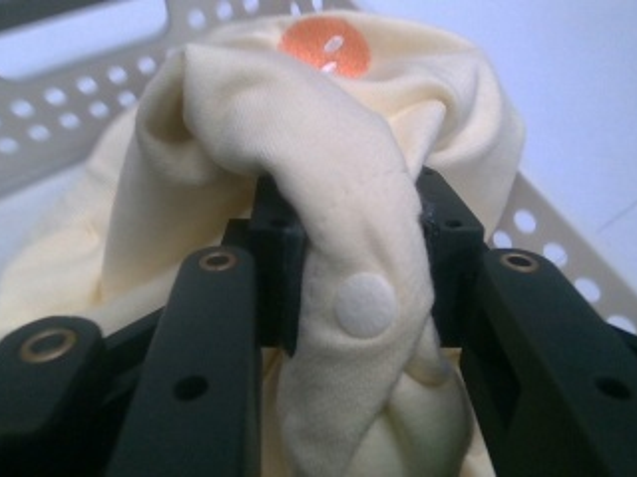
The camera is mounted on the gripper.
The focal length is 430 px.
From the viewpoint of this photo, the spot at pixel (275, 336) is 8.5 centimetres away.
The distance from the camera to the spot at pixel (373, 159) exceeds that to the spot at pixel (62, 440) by 3.2 centimetres.
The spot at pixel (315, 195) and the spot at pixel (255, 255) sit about 1.6 centimetres from each other.
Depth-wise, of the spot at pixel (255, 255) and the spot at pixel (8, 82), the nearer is the spot at pixel (255, 255).
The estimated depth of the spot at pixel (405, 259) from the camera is 8.0 centimetres.
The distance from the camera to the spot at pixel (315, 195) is 8.1 centimetres.
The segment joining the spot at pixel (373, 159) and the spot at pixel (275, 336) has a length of 4.0 centimetres.
